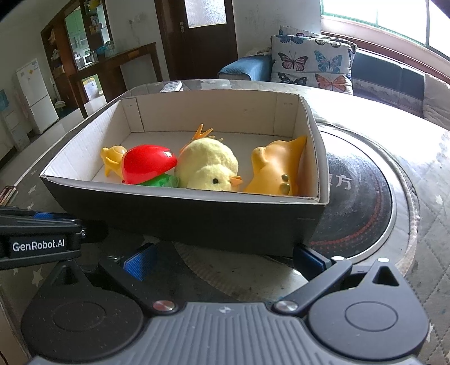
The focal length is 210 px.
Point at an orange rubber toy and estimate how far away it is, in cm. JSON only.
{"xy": [277, 168], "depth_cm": 15.4}
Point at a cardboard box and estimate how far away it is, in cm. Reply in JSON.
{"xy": [183, 213], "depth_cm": 12.0}
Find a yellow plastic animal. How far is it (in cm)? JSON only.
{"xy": [111, 158], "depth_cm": 21.8}
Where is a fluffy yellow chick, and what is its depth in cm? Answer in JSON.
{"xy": [208, 162], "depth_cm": 17.0}
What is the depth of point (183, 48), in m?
1.96
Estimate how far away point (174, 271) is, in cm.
15.2
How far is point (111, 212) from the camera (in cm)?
14.0
